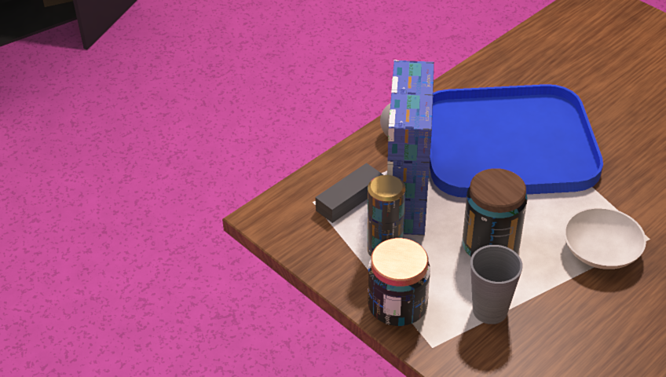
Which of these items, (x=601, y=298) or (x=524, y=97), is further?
(x=524, y=97)

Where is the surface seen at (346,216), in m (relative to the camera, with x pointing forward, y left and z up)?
(1.635, -0.021, -0.043)

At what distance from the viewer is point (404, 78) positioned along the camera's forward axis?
5.050 ft

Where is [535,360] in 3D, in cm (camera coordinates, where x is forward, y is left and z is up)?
(143.4, -27.3, -23.3)

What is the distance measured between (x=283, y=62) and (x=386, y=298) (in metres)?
1.893

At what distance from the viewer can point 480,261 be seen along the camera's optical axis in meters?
1.461

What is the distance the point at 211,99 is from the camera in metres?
3.118

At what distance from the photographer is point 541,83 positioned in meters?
1.863

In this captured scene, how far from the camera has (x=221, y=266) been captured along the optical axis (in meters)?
2.645

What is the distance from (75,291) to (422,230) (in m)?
1.270

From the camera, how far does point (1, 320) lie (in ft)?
8.308

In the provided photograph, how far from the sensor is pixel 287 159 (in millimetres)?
2926

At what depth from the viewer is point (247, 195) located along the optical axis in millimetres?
2824

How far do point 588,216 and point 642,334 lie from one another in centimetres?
21.3

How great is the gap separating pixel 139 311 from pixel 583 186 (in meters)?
1.266

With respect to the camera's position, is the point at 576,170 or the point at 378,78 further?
the point at 378,78

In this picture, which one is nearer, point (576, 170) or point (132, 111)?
point (576, 170)
